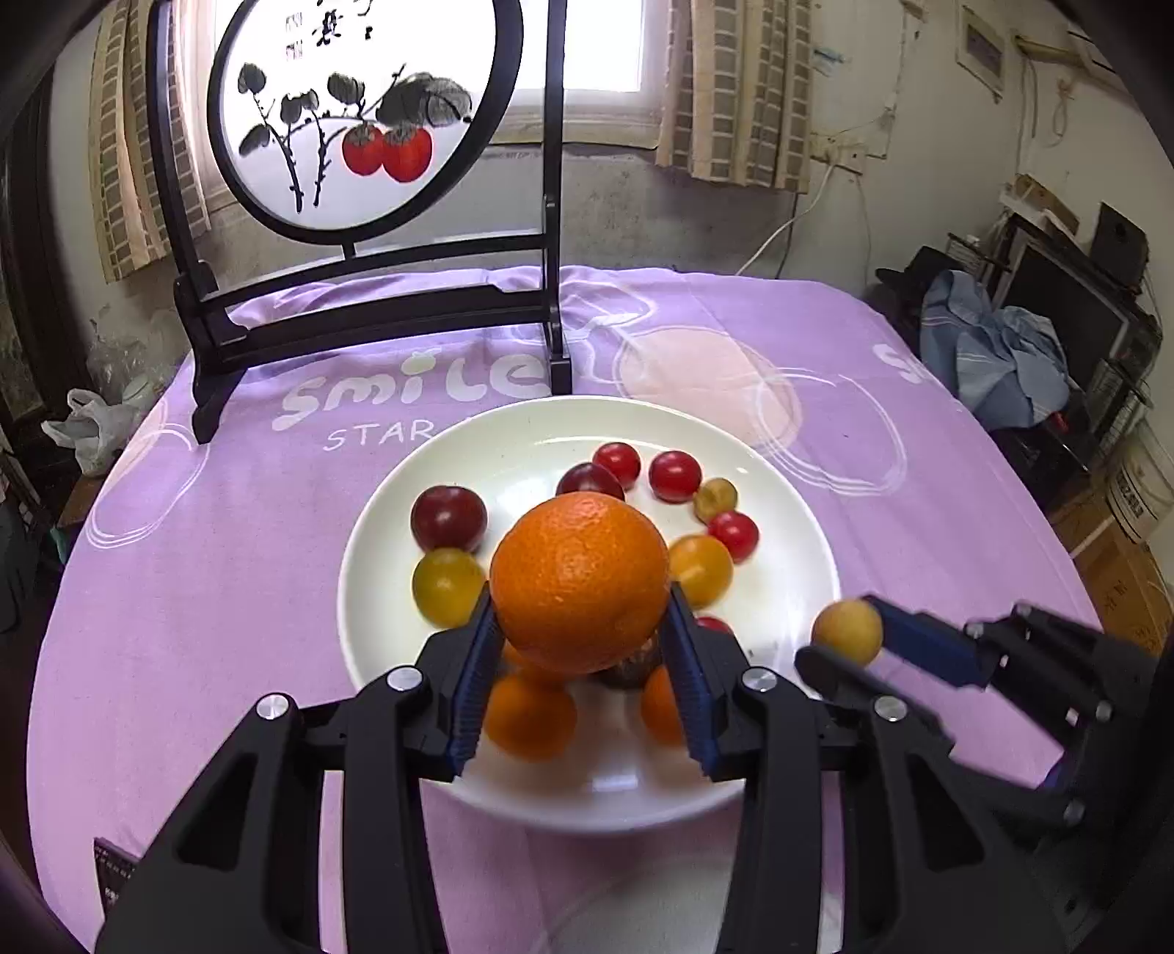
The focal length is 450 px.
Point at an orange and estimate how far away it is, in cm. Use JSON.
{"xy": [580, 571], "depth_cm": 9.0}
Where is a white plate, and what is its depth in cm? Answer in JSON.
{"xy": [613, 780], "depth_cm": 16.0}
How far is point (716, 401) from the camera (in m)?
0.343
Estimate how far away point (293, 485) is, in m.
0.269
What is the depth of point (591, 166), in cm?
78.3
